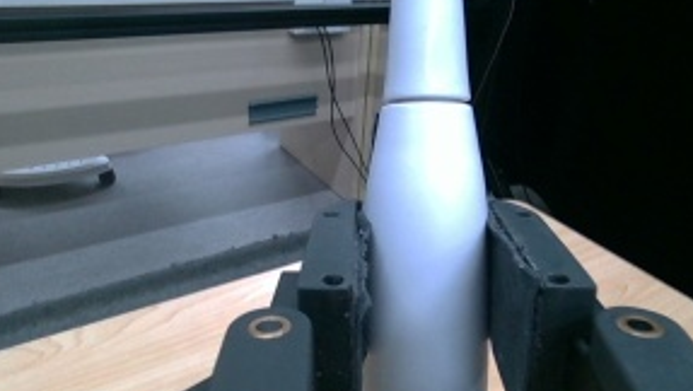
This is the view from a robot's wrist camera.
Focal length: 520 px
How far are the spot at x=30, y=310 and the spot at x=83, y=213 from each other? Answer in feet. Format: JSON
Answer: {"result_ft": 1.5}
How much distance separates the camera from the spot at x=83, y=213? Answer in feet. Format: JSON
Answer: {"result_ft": 5.4}
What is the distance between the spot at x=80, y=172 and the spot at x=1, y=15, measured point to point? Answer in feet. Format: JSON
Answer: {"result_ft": 3.1}
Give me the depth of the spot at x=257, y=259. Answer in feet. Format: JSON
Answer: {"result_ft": 5.0}
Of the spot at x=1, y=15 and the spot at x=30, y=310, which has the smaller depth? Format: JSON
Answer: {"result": "spot at x=1, y=15"}
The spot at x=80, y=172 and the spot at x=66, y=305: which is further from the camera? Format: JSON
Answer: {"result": "spot at x=80, y=172"}
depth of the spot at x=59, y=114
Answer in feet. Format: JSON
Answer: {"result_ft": 3.9}
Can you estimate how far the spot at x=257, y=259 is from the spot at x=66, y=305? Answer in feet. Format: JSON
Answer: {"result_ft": 1.6}
